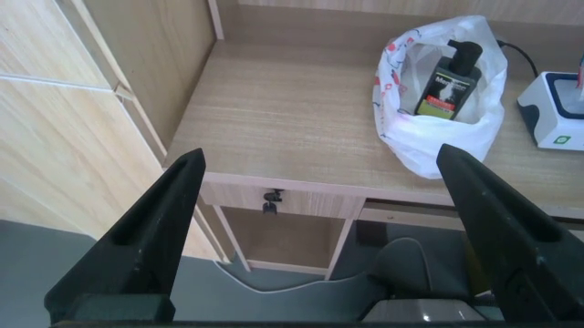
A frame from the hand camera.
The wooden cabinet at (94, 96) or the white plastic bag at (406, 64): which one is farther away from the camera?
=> The white plastic bag.
